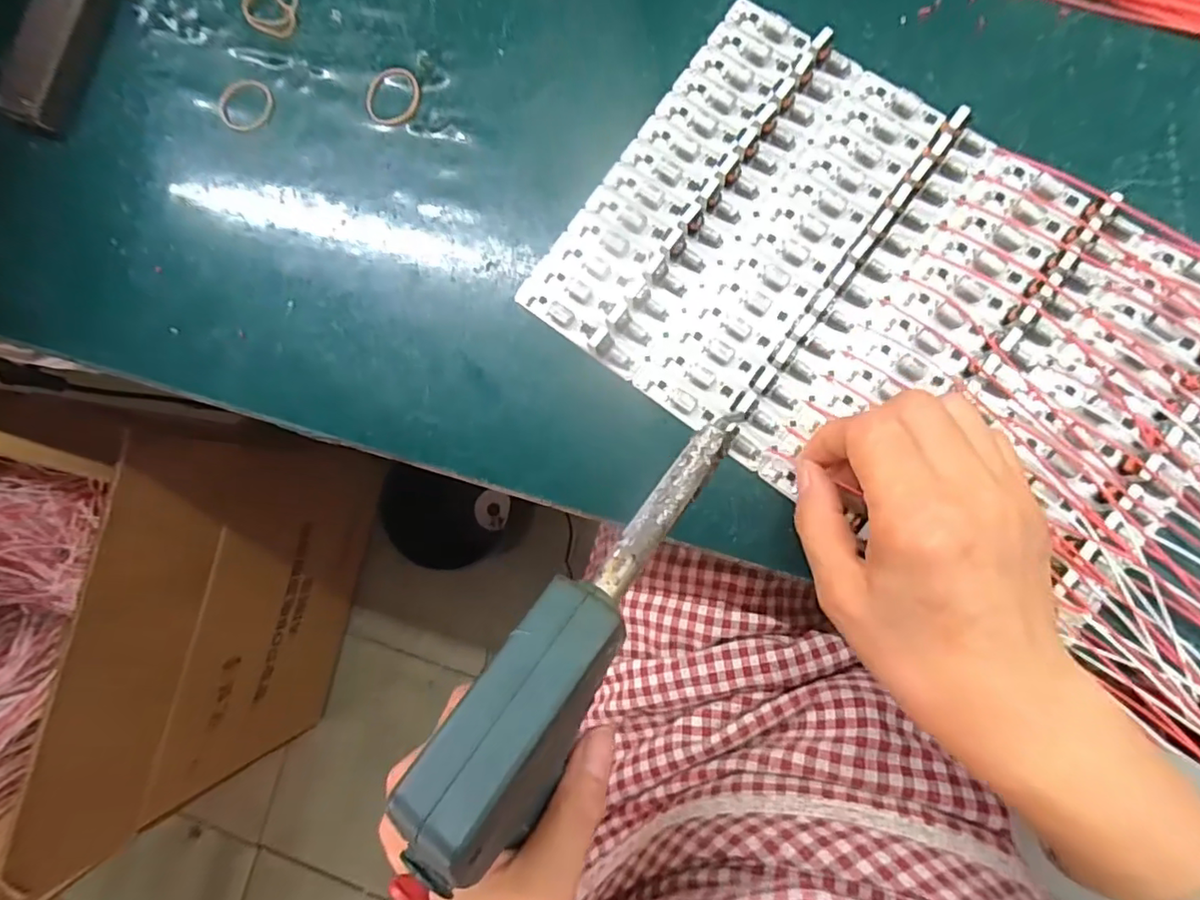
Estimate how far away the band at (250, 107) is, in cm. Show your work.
Edge pixels: (217, 107), (275, 106)
Real size: about 3.3 cm
Apparent size = sqrt((275 - 217)^2 + (107 - 106)^2) = 58 px
Focal length: about 580 px
Distance = focal length * real size / apparent size = 580 * 3.3 / 58 = 33.0 cm
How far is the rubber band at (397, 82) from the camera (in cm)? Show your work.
Edge pixels: (393, 66), (393, 128)
Real size: about 3.3 cm
Apparent size = 128 - 66 = 62 px
Distance = focal length * real size / apparent size = 580 * 3.3 / 62 = 30.9 cm
